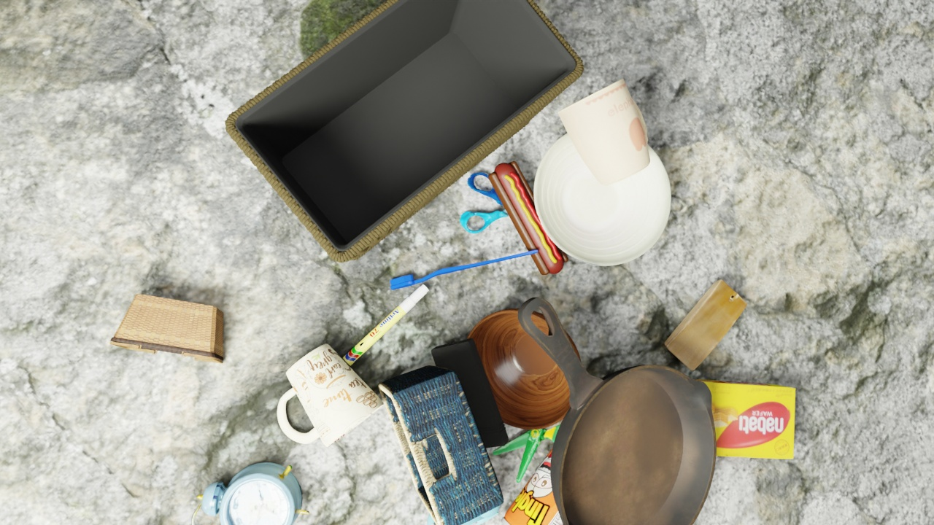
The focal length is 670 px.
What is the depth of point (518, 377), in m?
0.771
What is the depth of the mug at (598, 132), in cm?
79.4
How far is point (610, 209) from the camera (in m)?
0.821
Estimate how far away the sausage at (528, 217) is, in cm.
83.6
